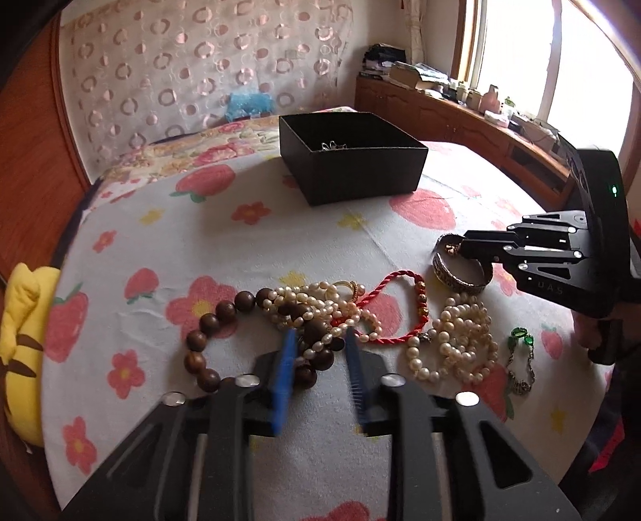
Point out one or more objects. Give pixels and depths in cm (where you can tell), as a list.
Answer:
- big pearl necklace (461,341)
- small pearl strand (305,297)
- red cord bracelet (395,277)
- yellow plush toy (20,341)
- wooden bead bracelet (208,325)
- cluttered wooden cabinet (461,116): 106.0 cm

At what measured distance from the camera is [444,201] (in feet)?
0.82

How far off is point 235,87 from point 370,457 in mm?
2167

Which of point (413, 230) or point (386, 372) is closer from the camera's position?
point (386, 372)

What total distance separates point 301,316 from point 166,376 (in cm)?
9.5

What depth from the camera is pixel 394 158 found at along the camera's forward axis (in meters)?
0.21

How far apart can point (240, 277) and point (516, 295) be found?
0.772 feet

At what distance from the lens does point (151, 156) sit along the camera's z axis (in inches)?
35.79

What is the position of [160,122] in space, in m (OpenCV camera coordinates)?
(-1.241, -1.167, 1.341)

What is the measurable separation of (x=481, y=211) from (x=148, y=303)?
0.35 meters

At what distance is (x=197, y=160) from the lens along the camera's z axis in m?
0.89

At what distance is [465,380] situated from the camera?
0.12 metres

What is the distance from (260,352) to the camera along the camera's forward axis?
138 mm

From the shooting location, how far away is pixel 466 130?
1072mm

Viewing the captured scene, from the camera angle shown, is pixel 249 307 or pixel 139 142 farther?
pixel 139 142

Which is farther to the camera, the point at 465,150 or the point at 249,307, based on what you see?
the point at 465,150

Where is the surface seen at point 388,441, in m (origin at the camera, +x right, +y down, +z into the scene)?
(0.037, 0.091, 0.106)

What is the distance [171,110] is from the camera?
132.5 centimetres
